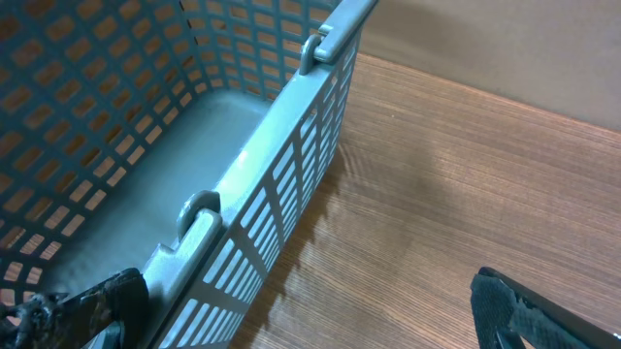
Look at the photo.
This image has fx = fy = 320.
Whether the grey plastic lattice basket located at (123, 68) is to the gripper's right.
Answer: no
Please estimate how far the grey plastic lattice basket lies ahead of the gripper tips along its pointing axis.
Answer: about 30.4 cm
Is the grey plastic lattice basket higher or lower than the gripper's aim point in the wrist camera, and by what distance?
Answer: 2.5 cm up
